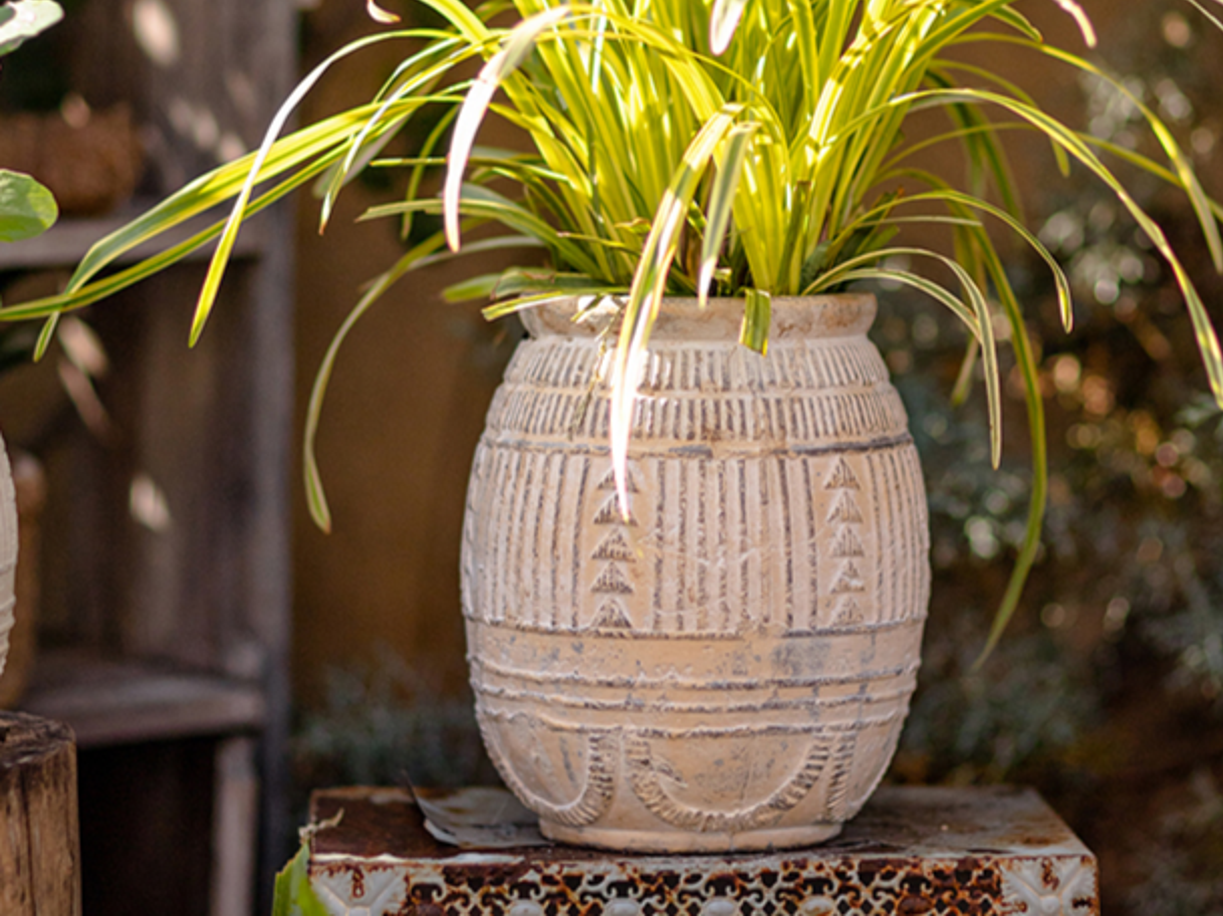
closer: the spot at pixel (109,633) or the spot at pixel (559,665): The spot at pixel (559,665)
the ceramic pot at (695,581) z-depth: 1.16 m
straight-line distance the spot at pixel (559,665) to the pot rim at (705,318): 0.18 m
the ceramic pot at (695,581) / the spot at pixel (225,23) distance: 0.60 m
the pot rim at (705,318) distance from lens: 1.19 m
